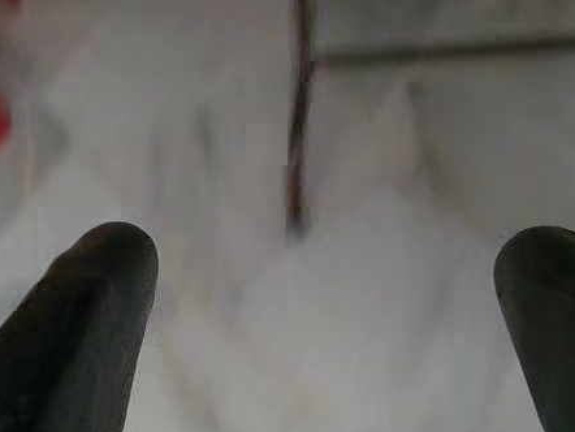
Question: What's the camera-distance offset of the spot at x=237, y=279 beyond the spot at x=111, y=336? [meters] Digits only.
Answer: 0.625

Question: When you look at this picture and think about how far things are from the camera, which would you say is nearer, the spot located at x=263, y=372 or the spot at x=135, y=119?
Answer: spot located at x=263, y=372

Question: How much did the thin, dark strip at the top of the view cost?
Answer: Can't tell from the photo.

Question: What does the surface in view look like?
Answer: A pale, whitish-grey surface with faint markings.

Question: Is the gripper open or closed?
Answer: The gripper is open.

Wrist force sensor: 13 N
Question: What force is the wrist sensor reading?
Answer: The wrist force sensor reads 13 N.

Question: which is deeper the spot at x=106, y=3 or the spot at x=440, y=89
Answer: spot at x=106, y=3

